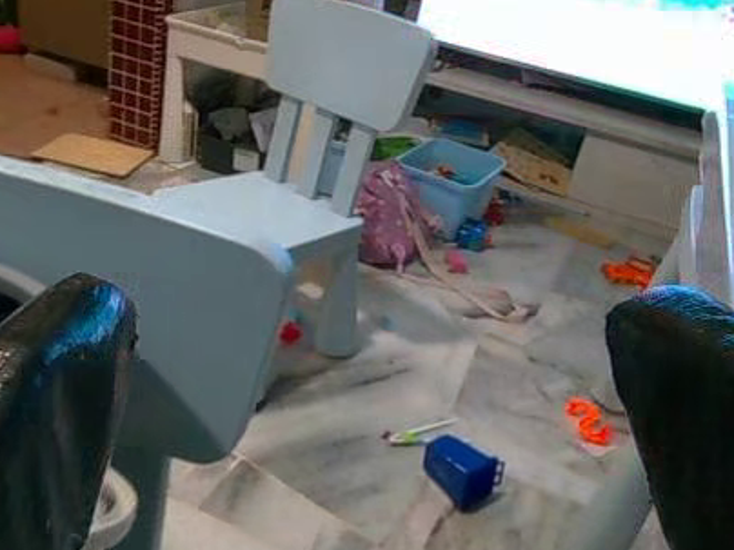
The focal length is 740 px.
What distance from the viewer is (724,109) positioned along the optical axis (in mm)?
710

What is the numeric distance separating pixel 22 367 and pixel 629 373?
77 mm

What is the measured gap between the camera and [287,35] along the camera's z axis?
1.423m

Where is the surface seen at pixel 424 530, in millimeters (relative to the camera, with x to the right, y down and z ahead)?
(91, 410, 1176)

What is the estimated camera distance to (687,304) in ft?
0.306

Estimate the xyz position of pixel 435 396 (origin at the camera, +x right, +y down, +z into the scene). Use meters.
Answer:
(0.136, 0.243, 1.470)

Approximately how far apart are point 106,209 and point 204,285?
0.089 m

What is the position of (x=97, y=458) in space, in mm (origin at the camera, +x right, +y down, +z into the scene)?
(-32, 22, 85)

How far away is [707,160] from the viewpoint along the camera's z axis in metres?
0.624

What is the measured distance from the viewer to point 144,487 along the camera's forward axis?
0.593m

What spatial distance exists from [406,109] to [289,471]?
0.664 m

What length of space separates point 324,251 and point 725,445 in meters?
1.266

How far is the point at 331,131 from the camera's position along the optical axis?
1414 millimetres

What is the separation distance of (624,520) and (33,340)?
3.807ft

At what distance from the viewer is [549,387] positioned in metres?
1.576

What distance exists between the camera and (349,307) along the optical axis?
1466 mm

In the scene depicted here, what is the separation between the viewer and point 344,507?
1.182m

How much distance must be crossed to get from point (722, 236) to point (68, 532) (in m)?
0.437
